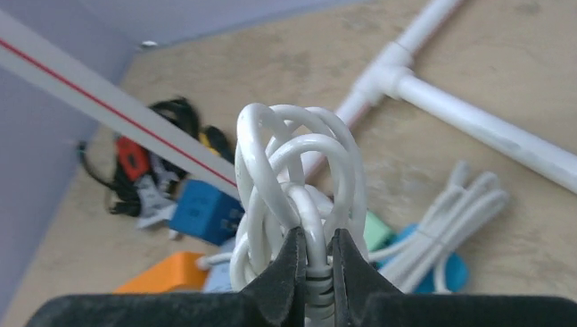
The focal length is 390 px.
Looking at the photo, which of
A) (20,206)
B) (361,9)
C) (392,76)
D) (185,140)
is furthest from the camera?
(20,206)

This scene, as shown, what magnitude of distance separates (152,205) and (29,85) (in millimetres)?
346

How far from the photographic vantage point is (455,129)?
360mm

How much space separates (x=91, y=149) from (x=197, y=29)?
28.4 cm

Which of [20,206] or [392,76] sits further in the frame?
[20,206]

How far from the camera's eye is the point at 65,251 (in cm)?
61.6

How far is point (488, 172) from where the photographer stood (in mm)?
318

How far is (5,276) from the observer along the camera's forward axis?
640 millimetres

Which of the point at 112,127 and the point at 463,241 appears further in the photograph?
the point at 463,241

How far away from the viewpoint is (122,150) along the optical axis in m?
0.604

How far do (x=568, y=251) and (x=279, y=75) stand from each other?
392mm

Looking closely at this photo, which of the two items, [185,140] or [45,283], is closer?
[185,140]

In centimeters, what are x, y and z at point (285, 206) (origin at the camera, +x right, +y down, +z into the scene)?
(-0.1, 1.5, 13.5)

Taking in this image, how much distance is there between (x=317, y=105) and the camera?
47.1cm

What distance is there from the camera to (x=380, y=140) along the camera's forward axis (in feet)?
1.314

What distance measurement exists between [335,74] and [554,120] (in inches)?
9.79

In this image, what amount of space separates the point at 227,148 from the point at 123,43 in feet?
1.548

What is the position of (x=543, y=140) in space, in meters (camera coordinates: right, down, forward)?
(0.203, -0.018, 0.288)

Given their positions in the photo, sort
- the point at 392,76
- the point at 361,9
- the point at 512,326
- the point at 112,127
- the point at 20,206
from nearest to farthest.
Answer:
the point at 512,326 → the point at 112,127 → the point at 392,76 → the point at 361,9 → the point at 20,206

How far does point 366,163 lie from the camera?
0.397m

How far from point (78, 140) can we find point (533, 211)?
733mm

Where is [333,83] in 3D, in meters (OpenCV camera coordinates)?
(0.057, -0.098, 0.474)

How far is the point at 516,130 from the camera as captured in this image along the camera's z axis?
0.985 ft
